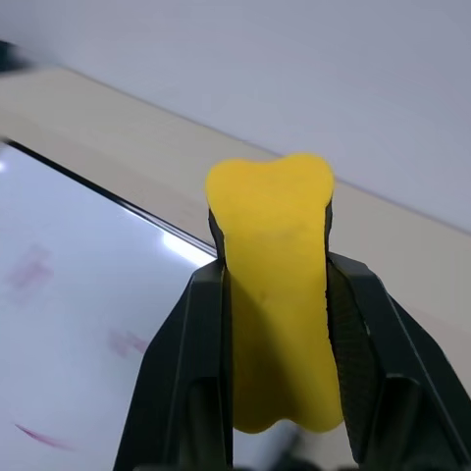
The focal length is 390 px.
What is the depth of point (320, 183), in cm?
9.9
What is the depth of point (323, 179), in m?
0.100
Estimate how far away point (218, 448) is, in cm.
6.7
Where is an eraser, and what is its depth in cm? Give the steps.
Pixel: (276, 323)
Edge pixels: (268, 162), (278, 419)
Size in pixels = sqrt((278 - 268)^2 + (419 - 162)^2) = 257 px
Actual size ≈ 6.2 cm
Distance = focal length * actual size / size in pixels = 390 * 6.2 / 257 = 9.4 cm
